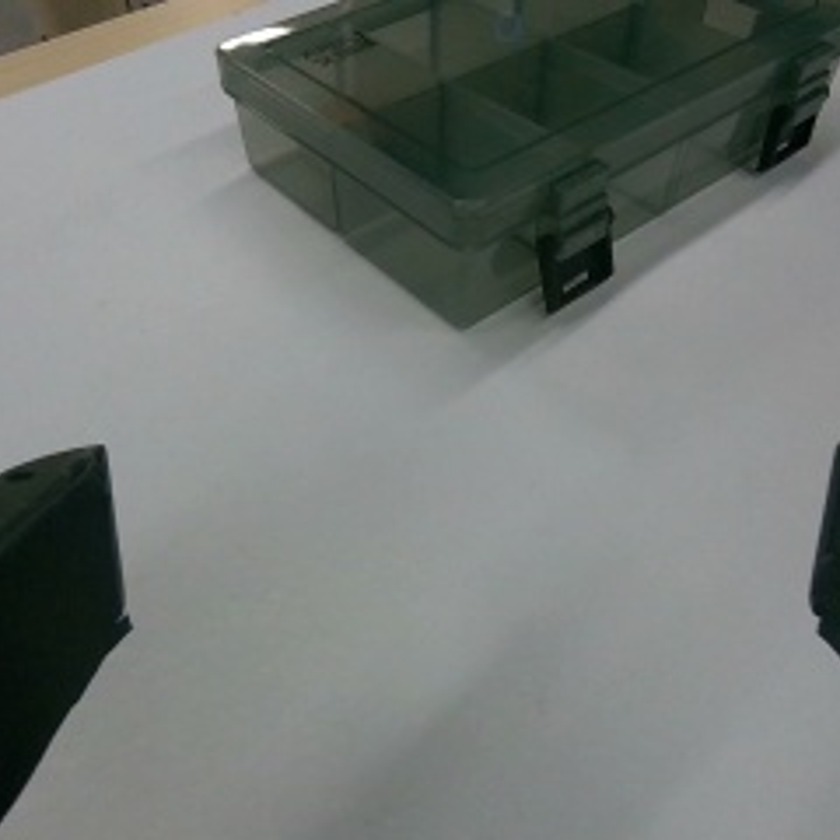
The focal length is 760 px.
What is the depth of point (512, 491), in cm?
19.7
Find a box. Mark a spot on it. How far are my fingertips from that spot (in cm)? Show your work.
Where the fingertips would meet: at (469, 471), depth ~ 11.4 cm
Box: at (484, 131), depth ~ 23.6 cm
Forward = object depth - fingertip depth = 23.6 - 11.4 = 12.2 cm
Right of the fingertips ~ 1.5 cm
Down from the fingertips ~ -9.8 cm
Straight-line distance = sqrt(forward**2 + right**2 + down**2) = sqrt(12.2**2 + 1.5**2 + (-9.8)**2) = 15.7 cm
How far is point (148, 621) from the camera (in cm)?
17.5
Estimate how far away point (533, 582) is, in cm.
18.0
